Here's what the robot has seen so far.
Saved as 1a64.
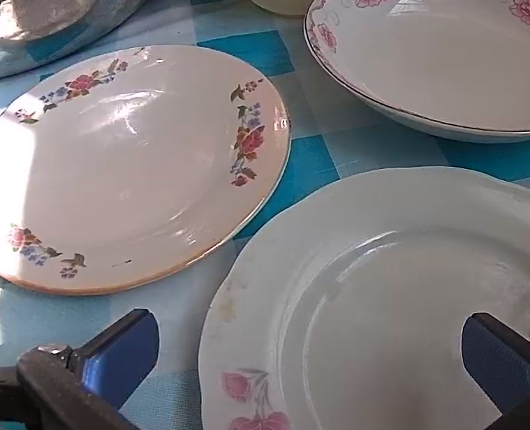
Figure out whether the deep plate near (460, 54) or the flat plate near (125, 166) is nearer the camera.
the flat plate

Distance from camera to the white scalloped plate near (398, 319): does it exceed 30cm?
no

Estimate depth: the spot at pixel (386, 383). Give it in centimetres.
17.5cm

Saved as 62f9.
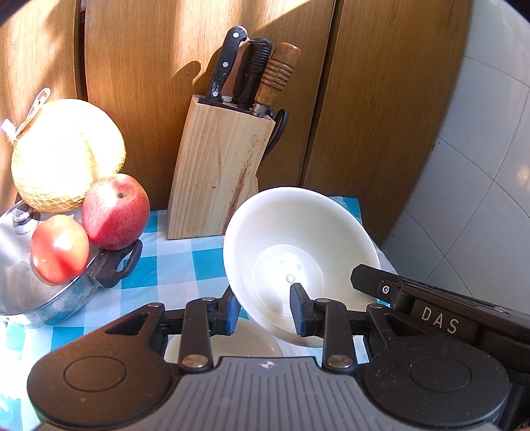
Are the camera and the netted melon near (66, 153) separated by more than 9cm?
yes

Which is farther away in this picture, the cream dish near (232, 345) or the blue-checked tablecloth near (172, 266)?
the blue-checked tablecloth

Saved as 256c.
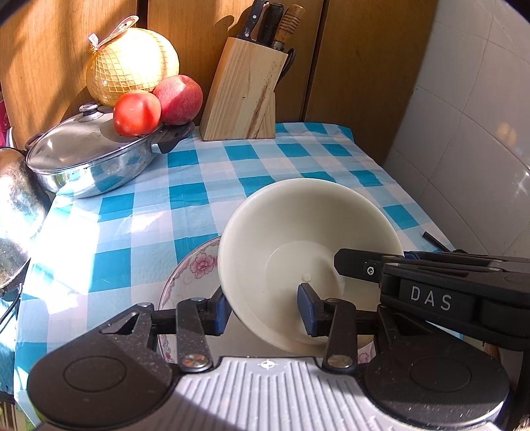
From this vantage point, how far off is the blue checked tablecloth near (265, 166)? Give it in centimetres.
43.6cm

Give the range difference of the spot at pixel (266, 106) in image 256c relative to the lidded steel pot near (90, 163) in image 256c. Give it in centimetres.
21.5cm

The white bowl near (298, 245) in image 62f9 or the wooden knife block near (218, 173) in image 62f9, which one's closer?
the white bowl

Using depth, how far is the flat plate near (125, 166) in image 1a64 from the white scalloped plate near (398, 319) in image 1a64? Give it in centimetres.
15.5cm

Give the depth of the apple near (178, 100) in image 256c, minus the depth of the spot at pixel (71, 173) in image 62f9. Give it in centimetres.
11.0cm

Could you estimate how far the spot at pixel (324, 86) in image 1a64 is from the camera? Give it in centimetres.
29.7cm

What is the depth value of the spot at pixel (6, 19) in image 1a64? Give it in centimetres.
27.2cm

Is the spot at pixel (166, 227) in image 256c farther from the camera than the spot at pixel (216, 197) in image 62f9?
no

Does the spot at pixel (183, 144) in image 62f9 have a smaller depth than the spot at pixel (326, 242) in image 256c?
no

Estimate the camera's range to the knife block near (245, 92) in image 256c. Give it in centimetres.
42.8cm

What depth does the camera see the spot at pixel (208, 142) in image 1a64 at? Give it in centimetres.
26.3cm

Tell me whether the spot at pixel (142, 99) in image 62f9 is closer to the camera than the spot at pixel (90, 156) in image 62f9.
no

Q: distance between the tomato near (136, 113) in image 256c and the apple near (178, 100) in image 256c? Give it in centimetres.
7.8cm

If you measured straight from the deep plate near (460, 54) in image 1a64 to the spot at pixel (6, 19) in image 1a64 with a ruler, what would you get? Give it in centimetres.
28.4cm

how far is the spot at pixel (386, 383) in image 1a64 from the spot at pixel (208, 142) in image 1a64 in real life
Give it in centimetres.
14.9cm

